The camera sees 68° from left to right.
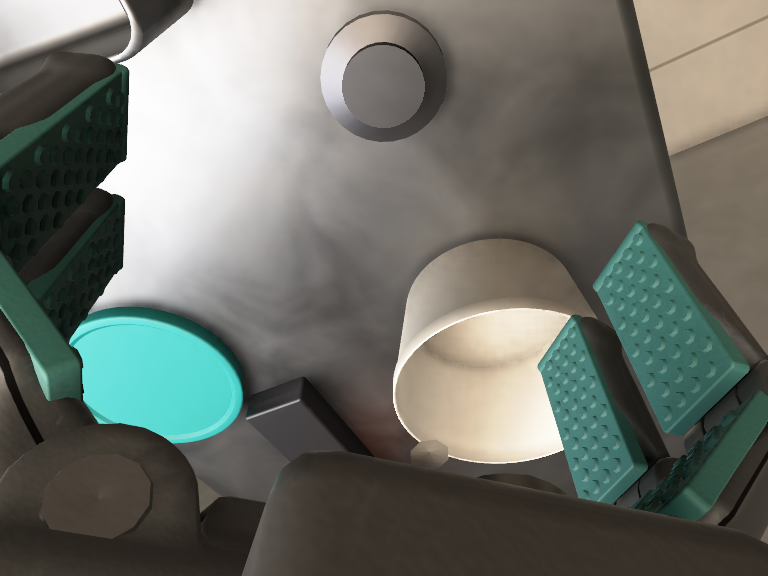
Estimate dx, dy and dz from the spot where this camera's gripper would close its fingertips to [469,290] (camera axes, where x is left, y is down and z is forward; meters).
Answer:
(-0.040, 0.012, 0.106)

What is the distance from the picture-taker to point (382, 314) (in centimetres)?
30.8

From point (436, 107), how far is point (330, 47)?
0.156 feet

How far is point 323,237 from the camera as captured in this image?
27.8 centimetres

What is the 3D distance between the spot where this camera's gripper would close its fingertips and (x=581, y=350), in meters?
0.06

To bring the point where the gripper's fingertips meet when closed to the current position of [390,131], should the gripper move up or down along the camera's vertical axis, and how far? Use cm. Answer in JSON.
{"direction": "up", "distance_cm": 5.4}

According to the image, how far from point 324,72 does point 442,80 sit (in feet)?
0.15

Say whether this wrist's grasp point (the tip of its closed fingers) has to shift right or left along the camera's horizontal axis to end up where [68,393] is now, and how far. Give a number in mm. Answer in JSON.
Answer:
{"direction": "left", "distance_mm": 29}

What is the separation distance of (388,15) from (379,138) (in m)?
0.05

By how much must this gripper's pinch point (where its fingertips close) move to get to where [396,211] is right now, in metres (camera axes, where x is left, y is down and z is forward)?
(-0.009, -0.025, 0.133)

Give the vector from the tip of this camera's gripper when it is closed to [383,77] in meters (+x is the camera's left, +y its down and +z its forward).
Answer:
(-0.003, -0.070, 0.082)

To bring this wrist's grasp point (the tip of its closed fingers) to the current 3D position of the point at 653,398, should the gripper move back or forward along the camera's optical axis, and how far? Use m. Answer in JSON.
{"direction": "back", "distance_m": 0.024}

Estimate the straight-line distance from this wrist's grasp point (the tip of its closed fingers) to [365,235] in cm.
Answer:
14.2

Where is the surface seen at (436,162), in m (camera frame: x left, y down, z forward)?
(-0.023, -0.056, 0.253)

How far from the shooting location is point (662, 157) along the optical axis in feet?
0.82

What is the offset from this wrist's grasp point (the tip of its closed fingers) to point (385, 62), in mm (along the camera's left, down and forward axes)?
(-4, -74, 78)

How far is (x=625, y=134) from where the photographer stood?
24.3cm

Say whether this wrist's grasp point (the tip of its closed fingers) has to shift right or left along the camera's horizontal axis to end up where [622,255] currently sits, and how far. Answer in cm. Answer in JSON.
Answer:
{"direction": "right", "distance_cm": 5.9}

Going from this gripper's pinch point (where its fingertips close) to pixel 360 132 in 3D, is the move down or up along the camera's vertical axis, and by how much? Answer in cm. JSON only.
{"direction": "up", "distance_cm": 5.4}

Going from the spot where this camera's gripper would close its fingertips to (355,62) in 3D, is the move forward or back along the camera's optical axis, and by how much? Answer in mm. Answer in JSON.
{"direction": "forward", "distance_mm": 78}
